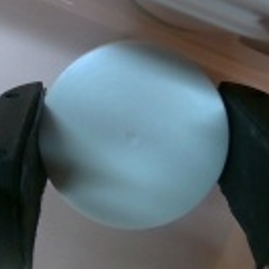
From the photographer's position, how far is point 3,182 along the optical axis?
0.235 feet

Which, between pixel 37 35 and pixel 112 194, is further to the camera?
pixel 37 35

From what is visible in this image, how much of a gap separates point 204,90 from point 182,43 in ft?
0.235

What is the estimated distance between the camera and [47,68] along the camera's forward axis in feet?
0.526

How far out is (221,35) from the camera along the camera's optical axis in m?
0.157

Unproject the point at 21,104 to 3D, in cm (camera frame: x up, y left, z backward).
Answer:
(0.6, 2.4, -9.0)

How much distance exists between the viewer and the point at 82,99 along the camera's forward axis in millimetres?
88

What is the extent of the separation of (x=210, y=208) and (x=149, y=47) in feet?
0.324

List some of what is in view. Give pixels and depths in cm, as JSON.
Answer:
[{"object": "pale blue ball", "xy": [133, 133], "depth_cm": 8.8}]

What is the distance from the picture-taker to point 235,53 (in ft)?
0.523

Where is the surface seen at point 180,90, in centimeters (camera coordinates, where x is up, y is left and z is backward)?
(0.9, -0.9, -8.9)

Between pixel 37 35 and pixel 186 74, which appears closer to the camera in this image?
pixel 186 74

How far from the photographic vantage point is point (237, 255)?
0.180m

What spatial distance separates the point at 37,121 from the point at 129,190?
0.076 ft

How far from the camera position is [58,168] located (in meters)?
0.090

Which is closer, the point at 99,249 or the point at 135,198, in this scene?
the point at 135,198

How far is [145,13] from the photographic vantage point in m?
0.154
